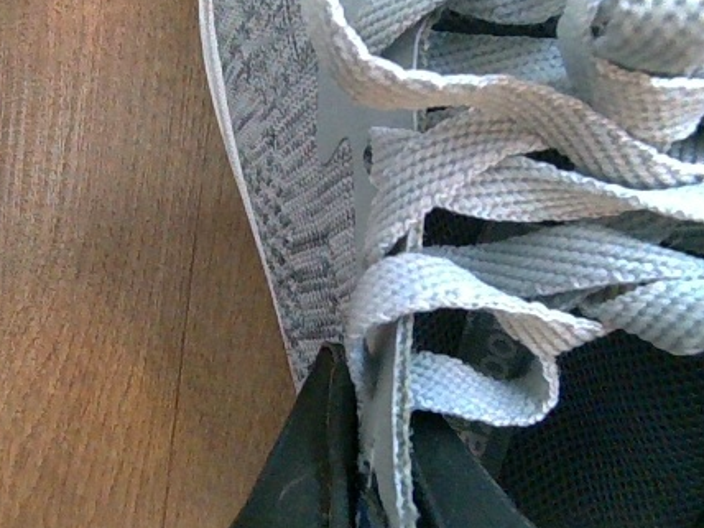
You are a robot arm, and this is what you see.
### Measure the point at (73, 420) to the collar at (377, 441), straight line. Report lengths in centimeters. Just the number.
13

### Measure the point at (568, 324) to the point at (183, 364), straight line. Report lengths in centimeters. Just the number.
12

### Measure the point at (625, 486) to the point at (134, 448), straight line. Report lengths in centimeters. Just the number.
12

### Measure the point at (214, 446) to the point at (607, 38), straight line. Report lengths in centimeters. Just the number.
15

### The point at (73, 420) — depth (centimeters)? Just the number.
18

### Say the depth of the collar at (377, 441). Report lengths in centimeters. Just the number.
7

